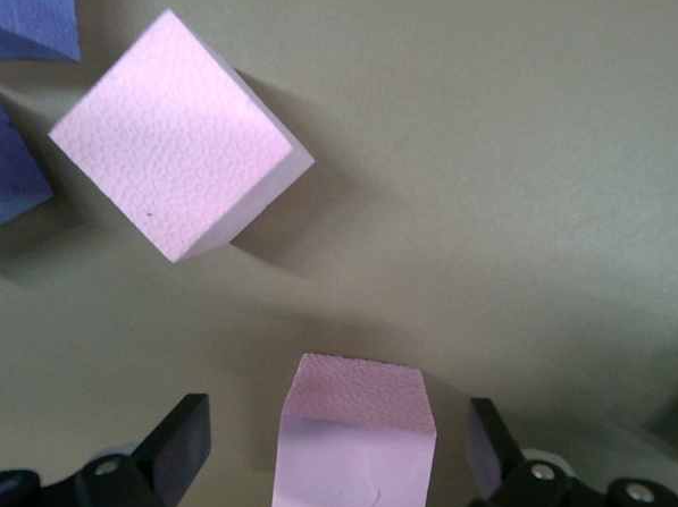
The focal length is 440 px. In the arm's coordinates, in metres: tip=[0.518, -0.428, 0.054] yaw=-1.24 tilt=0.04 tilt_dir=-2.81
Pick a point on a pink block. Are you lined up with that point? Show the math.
Pink block: at (353, 438)
Where the gripper would land: (340, 412)
Gap right in the image ≈ 0.005 m
Gap up in the image ≈ -0.008 m
Image right, in the arm's axes = (cos(yaw), sin(yaw)) = (cos(-1.24), sin(-1.24)) = (0.325, -0.946)
Image up, in the arm's axes = (-sin(yaw), cos(yaw)) = (0.946, 0.325)
Move = gap right × image right + gap up × image up = 0.005 × (0.325, -0.946) + (-0.008) × (0.946, 0.325) = (-0.006, -0.007) m
Target = tip + move = (0.518, -0.428) + (-0.006, -0.007) = (0.512, -0.435) m
Length of the move = √((-0.006)² + (-0.007)²) = 0.009 m
Lined up (within 0.02 m)? 0.009 < 0.02, so yes
